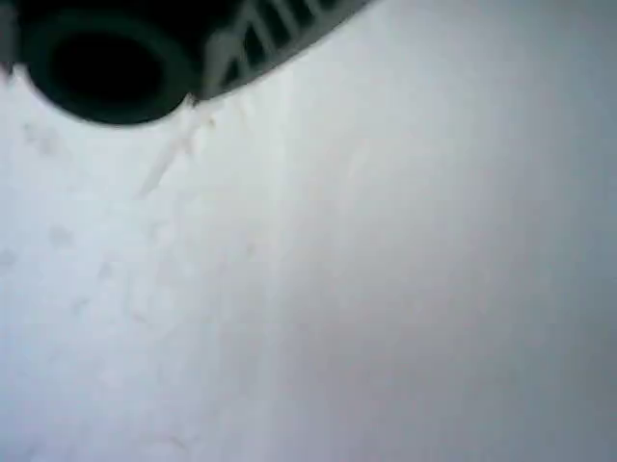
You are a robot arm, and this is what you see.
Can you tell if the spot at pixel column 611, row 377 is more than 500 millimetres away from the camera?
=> no
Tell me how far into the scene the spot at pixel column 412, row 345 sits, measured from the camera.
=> 24.1 centimetres
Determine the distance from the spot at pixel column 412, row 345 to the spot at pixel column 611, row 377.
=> 11.7 centimetres
